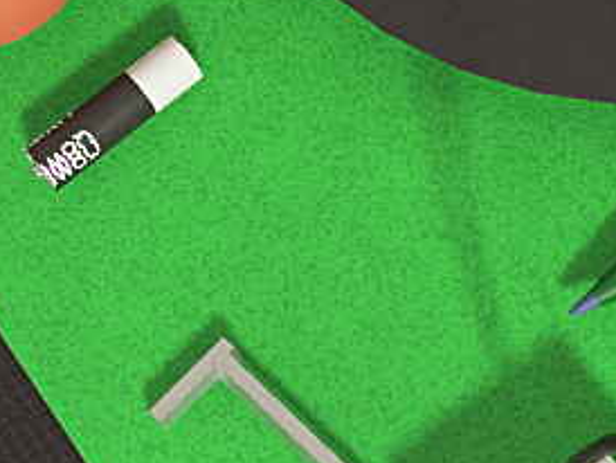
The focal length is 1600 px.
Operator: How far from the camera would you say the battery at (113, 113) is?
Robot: 42.8 cm
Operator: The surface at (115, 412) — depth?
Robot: 41.7 cm
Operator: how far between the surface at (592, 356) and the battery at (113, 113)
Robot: 14.1 cm
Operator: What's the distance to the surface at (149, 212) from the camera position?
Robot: 43.3 cm
